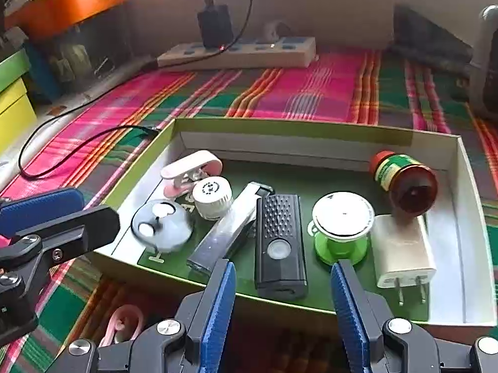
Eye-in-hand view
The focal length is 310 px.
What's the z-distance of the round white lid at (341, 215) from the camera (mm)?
164
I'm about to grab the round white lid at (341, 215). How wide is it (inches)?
1.3
